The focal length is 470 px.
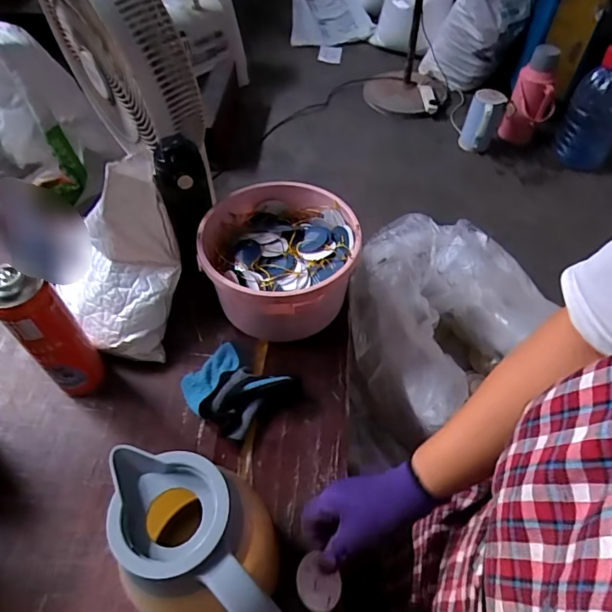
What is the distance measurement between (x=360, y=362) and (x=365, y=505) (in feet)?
1.209

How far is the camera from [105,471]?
0.583m

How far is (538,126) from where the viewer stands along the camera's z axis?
6.704 feet

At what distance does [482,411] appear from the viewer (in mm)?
413

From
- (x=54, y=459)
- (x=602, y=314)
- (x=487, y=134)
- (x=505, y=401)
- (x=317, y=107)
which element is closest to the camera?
(x=602, y=314)

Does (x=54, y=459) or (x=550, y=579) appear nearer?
(x=550, y=579)

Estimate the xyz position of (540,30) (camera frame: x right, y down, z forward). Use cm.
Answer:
(94.1, -110.3, 187.9)

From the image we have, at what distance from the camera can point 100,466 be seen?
0.586 metres

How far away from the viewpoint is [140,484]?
0.366 metres

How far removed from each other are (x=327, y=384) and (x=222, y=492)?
322 millimetres

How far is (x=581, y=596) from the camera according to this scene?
0.670 feet

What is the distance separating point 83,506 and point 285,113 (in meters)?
2.334

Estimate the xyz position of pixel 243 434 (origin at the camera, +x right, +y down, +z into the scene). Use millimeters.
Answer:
(-79, 163, 594)

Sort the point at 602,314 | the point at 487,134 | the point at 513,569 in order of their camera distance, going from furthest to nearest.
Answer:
1. the point at 487,134
2. the point at 602,314
3. the point at 513,569

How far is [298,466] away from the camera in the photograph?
58.4 centimetres

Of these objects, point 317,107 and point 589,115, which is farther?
point 317,107

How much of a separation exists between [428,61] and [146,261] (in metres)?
2.223

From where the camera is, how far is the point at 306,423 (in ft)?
2.033

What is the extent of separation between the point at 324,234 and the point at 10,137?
139.6 cm

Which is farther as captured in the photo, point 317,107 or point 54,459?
point 317,107

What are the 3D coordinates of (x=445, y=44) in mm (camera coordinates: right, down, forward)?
(681, -1270, 2281)

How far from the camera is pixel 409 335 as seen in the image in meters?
0.756

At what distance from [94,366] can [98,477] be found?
142 millimetres
